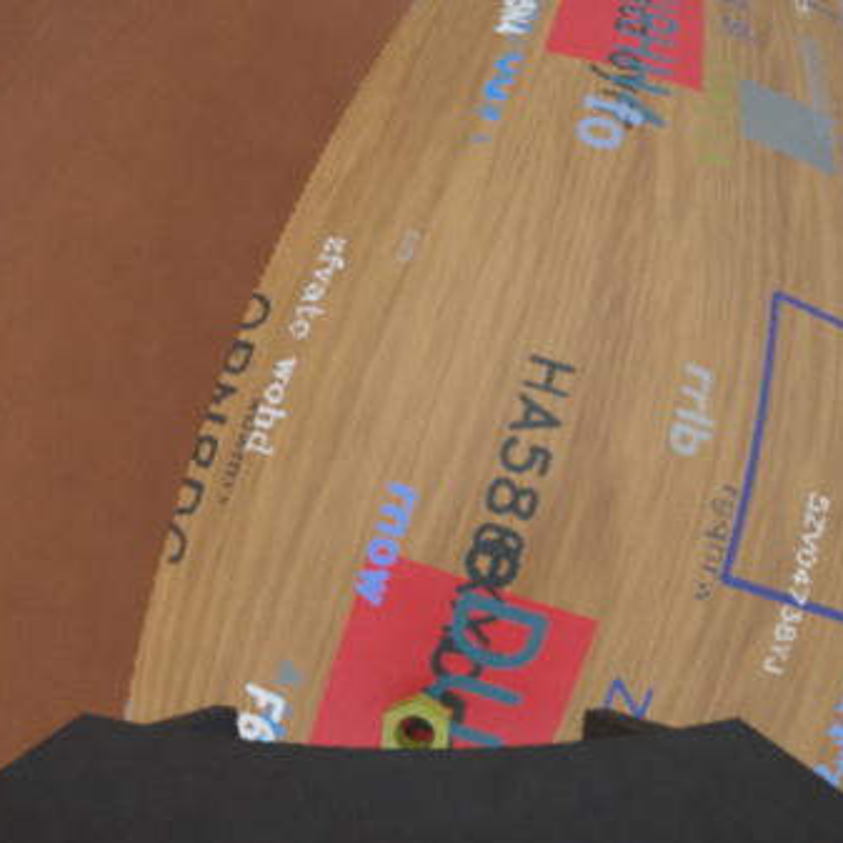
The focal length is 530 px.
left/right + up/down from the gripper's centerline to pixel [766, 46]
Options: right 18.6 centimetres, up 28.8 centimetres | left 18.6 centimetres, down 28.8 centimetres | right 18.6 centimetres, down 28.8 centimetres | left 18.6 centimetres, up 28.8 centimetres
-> right 18.6 centimetres, up 28.8 centimetres
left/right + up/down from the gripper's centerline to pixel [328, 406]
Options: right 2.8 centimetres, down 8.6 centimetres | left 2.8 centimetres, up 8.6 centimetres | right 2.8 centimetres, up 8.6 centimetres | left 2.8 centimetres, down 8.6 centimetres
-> left 2.8 centimetres, up 8.6 centimetres
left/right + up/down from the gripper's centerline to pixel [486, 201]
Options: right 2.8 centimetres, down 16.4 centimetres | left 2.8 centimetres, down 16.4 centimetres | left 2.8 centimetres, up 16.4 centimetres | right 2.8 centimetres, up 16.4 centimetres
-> right 2.8 centimetres, up 16.4 centimetres
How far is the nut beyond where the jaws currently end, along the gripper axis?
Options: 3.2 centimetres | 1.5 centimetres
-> 3.2 centimetres
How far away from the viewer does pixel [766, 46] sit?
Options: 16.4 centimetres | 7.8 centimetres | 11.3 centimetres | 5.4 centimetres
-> 16.4 centimetres
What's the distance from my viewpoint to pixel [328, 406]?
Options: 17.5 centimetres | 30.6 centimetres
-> 17.5 centimetres
